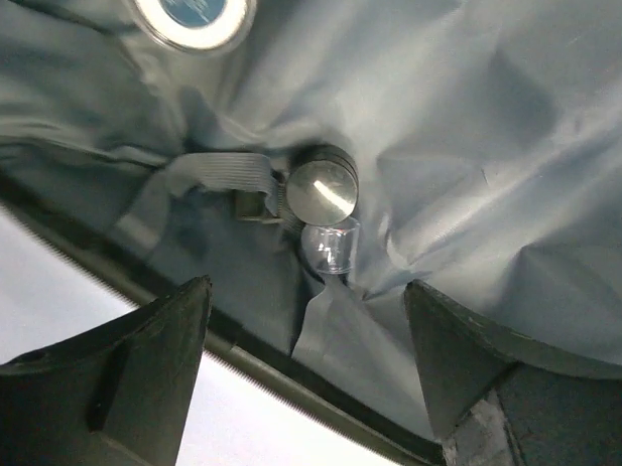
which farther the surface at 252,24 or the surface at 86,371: surface at 252,24
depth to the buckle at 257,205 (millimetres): 264
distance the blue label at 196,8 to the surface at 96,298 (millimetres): 241
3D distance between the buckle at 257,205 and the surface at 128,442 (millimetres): 192
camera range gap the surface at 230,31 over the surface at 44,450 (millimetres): 140
